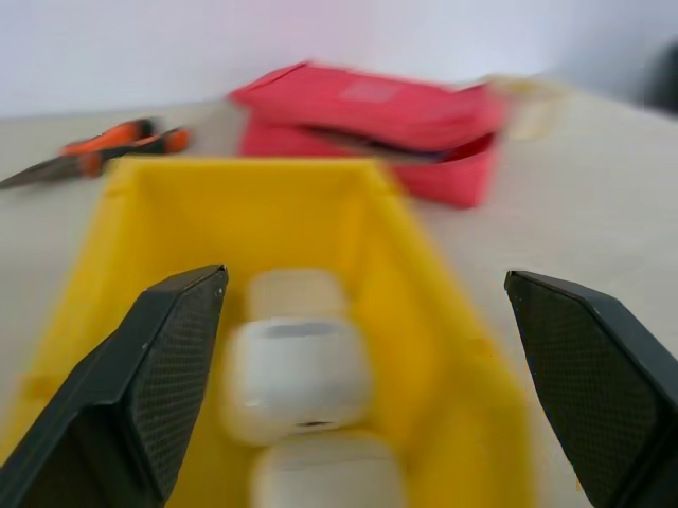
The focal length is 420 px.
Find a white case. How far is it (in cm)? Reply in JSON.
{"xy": [298, 378], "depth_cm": 16.5}
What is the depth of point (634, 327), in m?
0.067
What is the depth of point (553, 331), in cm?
8.1
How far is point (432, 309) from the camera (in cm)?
14.2
